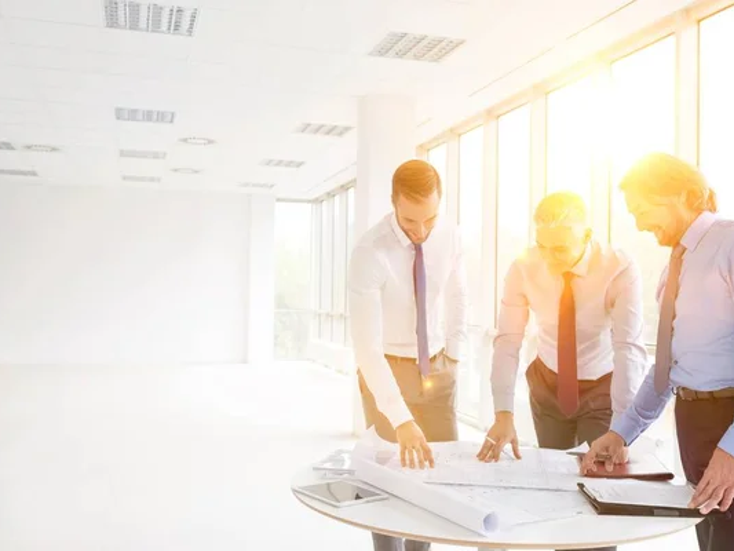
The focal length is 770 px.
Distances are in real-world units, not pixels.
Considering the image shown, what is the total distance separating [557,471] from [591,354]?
0.73 m

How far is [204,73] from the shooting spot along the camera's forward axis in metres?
6.55

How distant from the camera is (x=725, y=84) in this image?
4837 millimetres

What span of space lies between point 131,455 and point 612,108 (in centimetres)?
482

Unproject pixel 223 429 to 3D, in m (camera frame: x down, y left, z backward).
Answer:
(1.53, 1.43, -7.69)

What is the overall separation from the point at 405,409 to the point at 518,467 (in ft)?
1.23

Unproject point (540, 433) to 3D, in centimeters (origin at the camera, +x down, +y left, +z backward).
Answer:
(58, -64, -281)

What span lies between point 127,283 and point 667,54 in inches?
430

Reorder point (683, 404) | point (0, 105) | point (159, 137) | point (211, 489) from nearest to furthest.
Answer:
point (683, 404), point (211, 489), point (0, 105), point (159, 137)

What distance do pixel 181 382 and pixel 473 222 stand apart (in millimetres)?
5271

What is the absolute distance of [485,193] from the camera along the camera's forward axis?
8.08 m

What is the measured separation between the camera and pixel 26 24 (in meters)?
5.40

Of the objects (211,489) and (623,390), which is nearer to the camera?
(623,390)

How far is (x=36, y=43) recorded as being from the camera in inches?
229

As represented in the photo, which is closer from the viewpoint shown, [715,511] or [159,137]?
[715,511]

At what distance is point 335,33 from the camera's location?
5518mm

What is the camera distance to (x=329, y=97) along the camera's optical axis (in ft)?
23.9

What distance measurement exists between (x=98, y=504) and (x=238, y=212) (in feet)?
32.9

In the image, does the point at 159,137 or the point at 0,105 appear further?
the point at 159,137

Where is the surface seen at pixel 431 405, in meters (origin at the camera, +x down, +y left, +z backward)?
(0.47, -0.23, -2.77)

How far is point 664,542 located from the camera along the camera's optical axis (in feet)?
14.1

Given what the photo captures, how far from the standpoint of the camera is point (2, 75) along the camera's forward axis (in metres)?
6.73

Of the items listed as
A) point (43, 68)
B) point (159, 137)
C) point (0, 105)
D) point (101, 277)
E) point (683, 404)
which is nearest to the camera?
point (683, 404)
